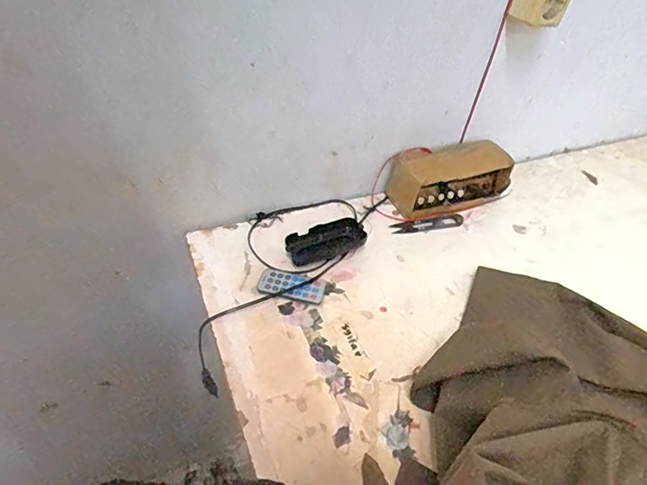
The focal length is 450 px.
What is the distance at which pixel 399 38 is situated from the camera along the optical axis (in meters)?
0.575

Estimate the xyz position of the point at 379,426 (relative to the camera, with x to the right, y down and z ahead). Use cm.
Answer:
(5.8, 18.8, 45.8)

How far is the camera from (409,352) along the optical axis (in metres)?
0.526

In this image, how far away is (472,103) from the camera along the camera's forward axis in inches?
26.25

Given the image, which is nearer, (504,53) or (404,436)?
(404,436)

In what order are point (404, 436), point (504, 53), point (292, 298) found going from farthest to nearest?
1. point (504, 53)
2. point (292, 298)
3. point (404, 436)

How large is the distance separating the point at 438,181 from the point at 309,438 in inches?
15.53

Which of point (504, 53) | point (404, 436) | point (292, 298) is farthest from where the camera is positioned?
point (504, 53)

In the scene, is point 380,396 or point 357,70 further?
point 357,70

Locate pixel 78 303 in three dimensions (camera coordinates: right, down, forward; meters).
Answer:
(-0.353, 0.087, 0.645)

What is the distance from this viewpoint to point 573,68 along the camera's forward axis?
717 mm

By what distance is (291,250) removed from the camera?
0.598 metres

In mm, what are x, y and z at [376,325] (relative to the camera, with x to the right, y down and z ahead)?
(65, 102, 549)

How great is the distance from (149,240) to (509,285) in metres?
0.501

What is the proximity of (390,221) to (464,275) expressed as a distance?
13.5cm

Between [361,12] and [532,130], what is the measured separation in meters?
0.414

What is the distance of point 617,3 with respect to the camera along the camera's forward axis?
2.162ft

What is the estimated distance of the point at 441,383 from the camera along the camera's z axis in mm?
454

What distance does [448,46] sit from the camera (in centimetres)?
60.3

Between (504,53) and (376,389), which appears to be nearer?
(376,389)

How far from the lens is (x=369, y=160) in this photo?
676 mm

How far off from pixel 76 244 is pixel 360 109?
1.377ft

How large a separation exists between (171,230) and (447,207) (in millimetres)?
421
